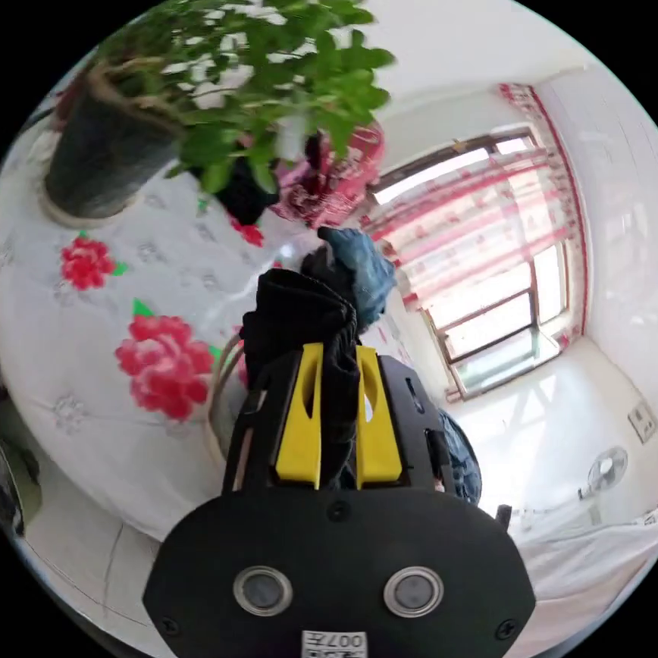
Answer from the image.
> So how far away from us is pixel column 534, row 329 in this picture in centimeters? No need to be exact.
213
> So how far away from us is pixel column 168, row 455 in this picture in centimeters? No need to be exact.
17
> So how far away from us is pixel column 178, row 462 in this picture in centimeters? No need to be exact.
17
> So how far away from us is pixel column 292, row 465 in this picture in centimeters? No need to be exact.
6
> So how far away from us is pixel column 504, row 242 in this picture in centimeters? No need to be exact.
165
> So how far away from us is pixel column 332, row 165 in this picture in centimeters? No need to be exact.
76
